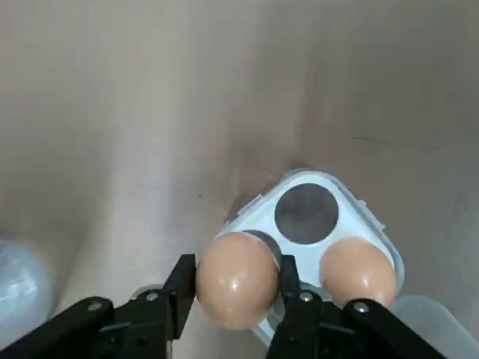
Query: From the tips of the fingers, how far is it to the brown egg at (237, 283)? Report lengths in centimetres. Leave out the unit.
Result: 2.6
